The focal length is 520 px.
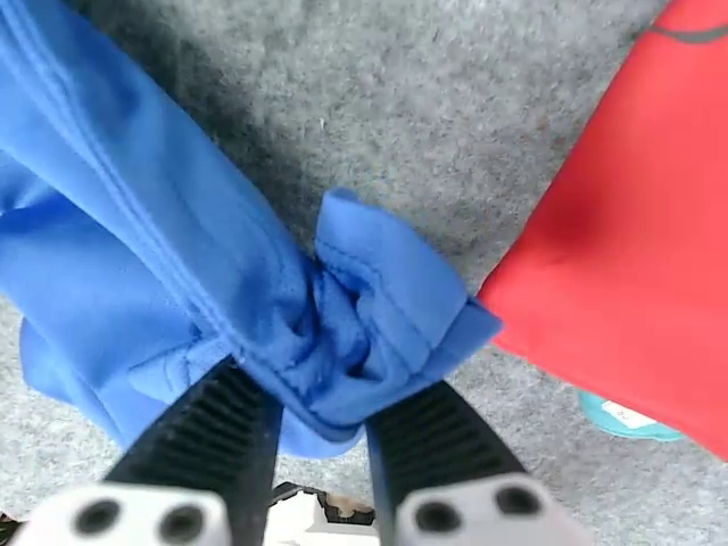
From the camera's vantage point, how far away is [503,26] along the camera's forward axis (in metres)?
0.14

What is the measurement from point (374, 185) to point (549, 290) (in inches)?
2.44

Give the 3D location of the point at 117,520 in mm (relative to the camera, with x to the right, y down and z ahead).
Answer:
(-33, 35, 72)

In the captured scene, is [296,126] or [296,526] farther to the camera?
[296,526]

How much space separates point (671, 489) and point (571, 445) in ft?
0.22

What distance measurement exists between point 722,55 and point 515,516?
106 millimetres

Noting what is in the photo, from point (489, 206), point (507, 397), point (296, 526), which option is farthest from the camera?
point (296, 526)

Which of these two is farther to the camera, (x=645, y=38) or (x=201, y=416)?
(x=645, y=38)

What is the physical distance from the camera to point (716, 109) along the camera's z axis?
0.12m

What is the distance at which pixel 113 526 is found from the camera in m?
0.07

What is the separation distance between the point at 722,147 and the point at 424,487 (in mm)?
103

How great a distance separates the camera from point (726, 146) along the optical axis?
0.12m

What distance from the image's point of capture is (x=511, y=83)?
0.475 feet

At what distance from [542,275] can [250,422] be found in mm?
88

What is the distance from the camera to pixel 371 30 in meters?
0.14

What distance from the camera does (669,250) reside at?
0.425ft

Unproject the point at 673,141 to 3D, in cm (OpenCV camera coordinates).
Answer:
(7.3, -2.9, 12.0)

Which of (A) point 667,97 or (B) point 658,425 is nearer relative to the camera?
(A) point 667,97

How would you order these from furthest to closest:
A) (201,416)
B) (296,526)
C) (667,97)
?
(296,526) > (667,97) > (201,416)

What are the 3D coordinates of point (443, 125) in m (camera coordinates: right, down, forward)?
(0.025, -0.042, 0.153)

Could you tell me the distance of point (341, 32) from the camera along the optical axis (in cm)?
14.0

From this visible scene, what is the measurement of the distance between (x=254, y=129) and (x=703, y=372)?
0.15 meters

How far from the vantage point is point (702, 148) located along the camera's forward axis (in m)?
0.12
